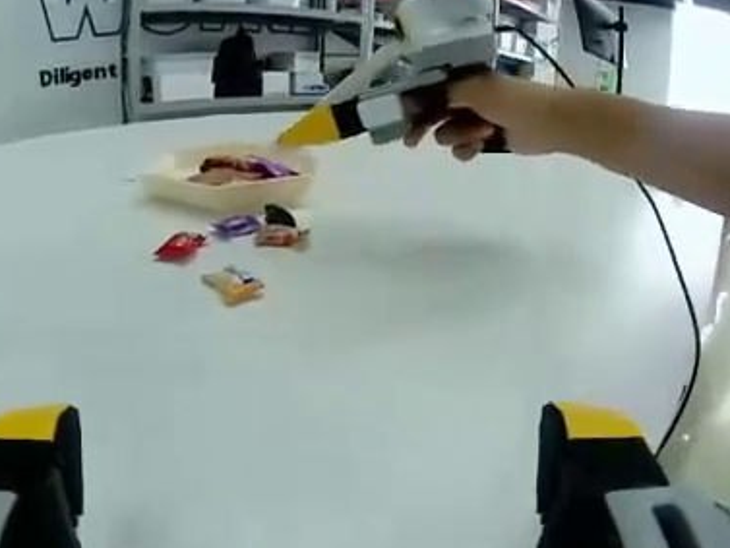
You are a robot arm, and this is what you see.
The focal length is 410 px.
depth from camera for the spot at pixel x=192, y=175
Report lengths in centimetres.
The depth is 47.7 cm.

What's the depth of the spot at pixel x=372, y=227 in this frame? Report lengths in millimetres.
Approximately 401 mm.

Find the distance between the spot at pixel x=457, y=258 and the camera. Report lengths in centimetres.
About 35.4 cm from the camera.

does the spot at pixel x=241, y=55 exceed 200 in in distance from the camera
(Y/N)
N

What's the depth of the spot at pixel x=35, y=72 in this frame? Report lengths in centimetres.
Looks like 161.5 cm.

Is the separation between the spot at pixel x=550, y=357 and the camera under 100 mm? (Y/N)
N

